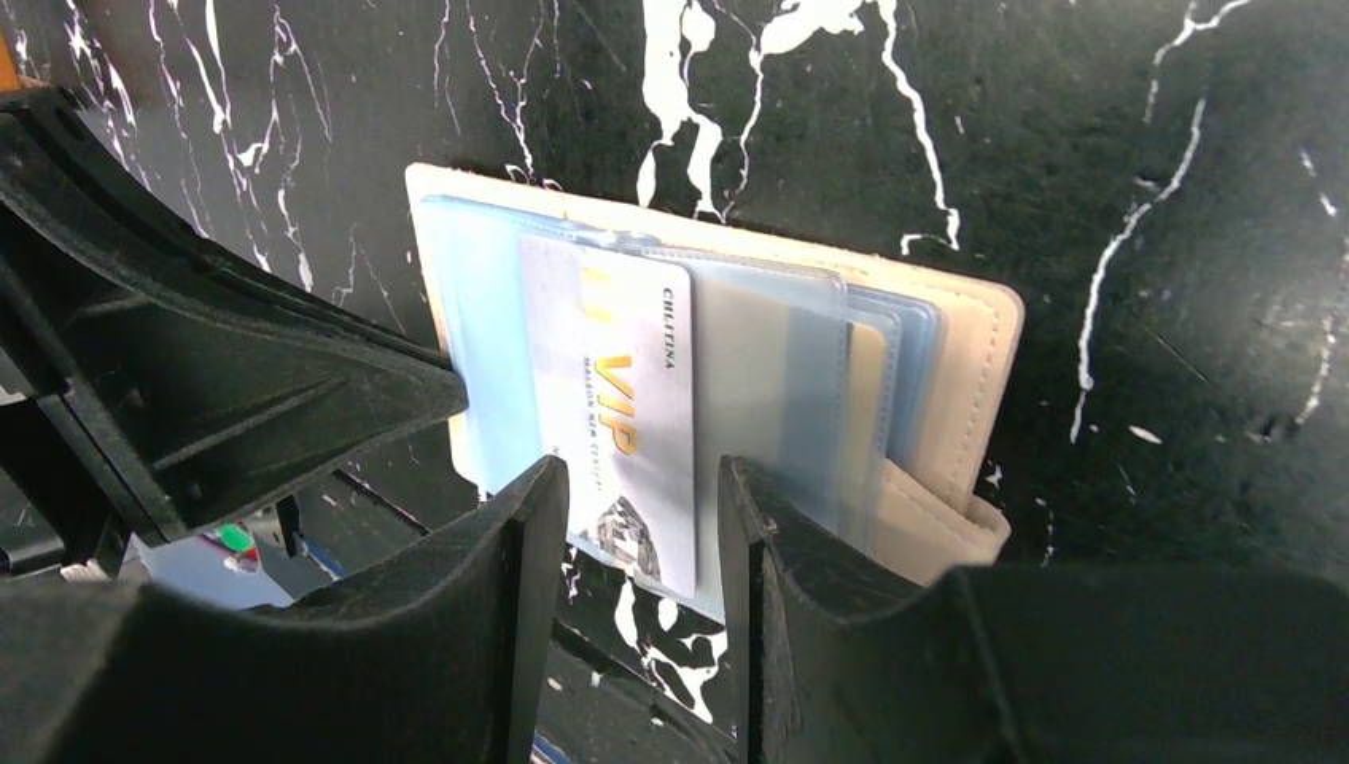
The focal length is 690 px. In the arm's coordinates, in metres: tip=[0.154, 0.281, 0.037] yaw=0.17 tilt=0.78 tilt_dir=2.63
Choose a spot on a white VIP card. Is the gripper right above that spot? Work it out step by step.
White VIP card: pixel (606, 298)
Going straight down, the gripper lands at: (673, 449)
Offset right in the picture ≈ -0.018 m
Offset up in the picture ≈ 0.032 m
Picture right, in the arm's axes = (cos(yaw), sin(yaw)) = (cos(0.17), sin(0.17)) = (0.986, 0.169)
Picture up, in the arm's axes = (-sin(yaw), cos(yaw)) = (-0.169, 0.986)
Move = offset right · picture right + offset up · picture up = -0.018 · (0.986, 0.169) + 0.032 · (-0.169, 0.986) = (-0.023, 0.029) m
Target = tip + move = (0.154, 0.281) + (-0.023, 0.029) = (0.131, 0.310) m
Distance to move = √((-0.023)² + 0.029²) = 0.037 m
Lined up (within 0.02 m)? 0.037 ≥ 0.02, so no
